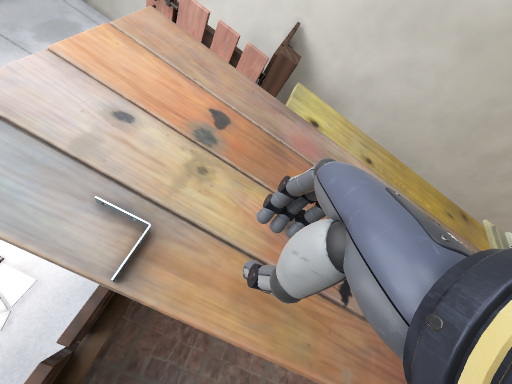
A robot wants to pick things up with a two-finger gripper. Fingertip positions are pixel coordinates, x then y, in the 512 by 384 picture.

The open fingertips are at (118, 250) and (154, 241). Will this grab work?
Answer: Yes

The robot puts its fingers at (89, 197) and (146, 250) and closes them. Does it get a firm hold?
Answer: Yes

